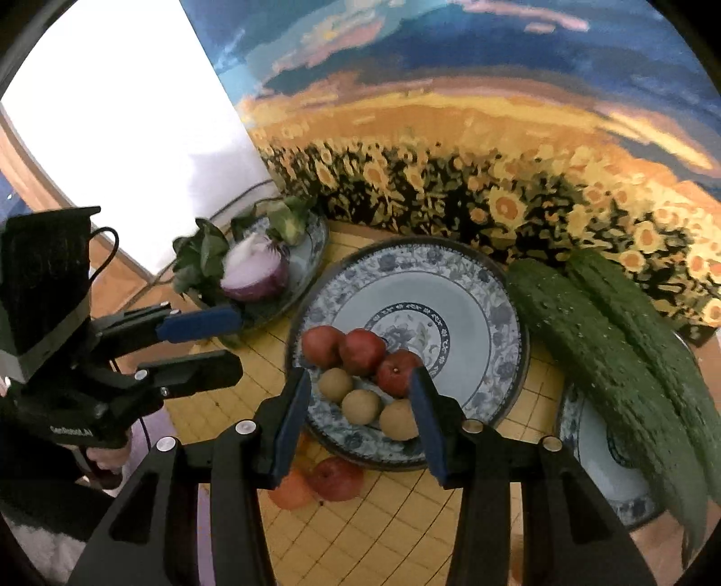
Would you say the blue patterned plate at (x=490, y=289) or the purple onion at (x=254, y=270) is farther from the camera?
The purple onion is further away.

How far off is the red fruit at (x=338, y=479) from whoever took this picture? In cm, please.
Roughly 13.7 cm from the viewpoint.

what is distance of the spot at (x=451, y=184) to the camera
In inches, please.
About 7.0 in.

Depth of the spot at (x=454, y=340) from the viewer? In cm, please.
Looks like 18.1 cm.

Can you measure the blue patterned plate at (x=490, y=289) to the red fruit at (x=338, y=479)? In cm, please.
About 16.0 cm.

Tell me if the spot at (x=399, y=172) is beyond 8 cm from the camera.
yes

